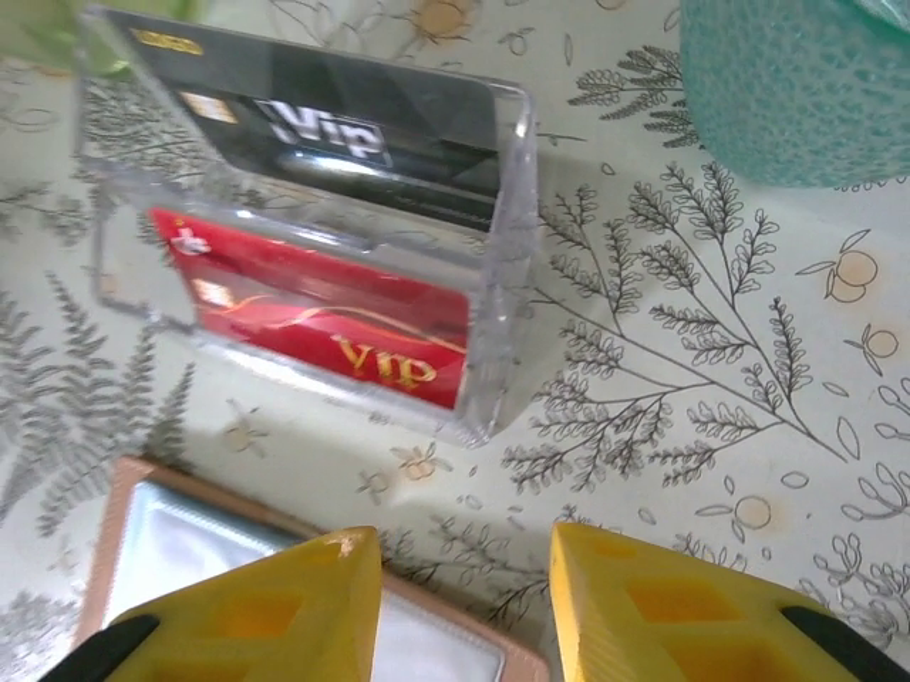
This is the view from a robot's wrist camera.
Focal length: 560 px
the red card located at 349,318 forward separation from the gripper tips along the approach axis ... 6.0 centimetres.
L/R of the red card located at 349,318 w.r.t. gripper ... Left.
